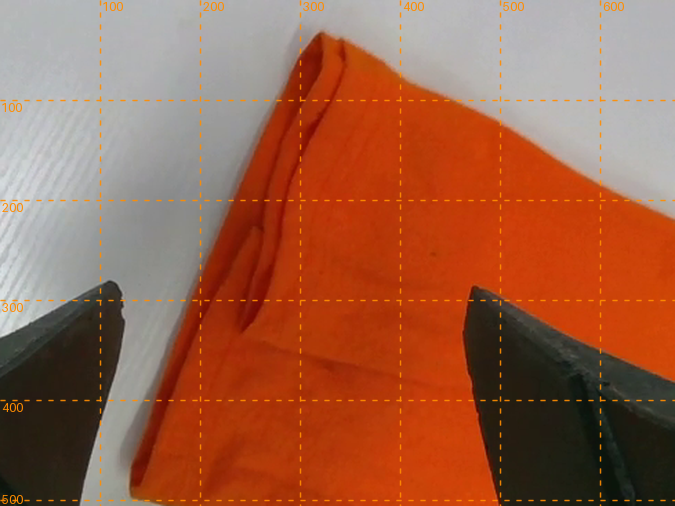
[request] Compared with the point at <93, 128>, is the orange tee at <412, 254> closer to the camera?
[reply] No.
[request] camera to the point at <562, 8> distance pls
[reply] About 28 centimeters.
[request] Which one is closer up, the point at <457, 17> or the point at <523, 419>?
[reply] The point at <523, 419>.
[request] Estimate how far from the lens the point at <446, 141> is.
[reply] About 26 centimeters.
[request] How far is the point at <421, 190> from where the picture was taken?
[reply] About 26 centimeters.
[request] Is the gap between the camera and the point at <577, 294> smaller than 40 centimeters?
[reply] Yes.
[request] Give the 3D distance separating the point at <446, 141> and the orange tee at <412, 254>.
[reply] About 5 centimeters.
